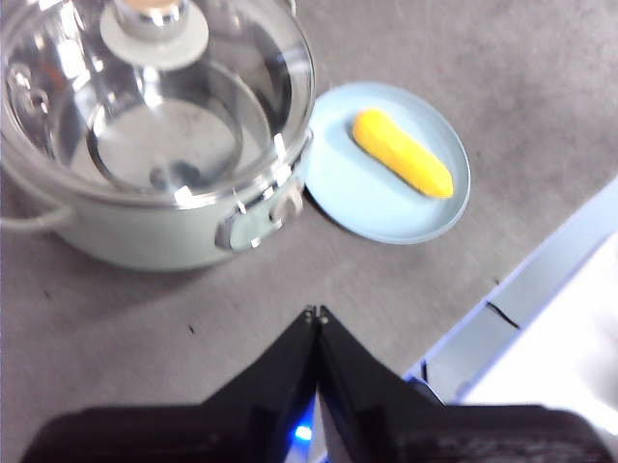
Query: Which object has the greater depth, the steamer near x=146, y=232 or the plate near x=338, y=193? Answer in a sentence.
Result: Of the two, the steamer near x=146, y=232 and the plate near x=338, y=193, the farther is the plate.
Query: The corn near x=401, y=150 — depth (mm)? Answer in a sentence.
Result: The camera sees the corn near x=401, y=150 at a depth of 470 mm.
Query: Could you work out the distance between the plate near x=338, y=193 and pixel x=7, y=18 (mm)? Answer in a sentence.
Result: distance from the plate near x=338, y=193 to pixel x=7, y=18 is roughly 312 mm
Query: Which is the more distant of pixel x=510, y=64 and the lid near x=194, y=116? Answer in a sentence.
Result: In terms of distance to the camera, between pixel x=510, y=64 and the lid near x=194, y=116 the larger belongs to pixel x=510, y=64.
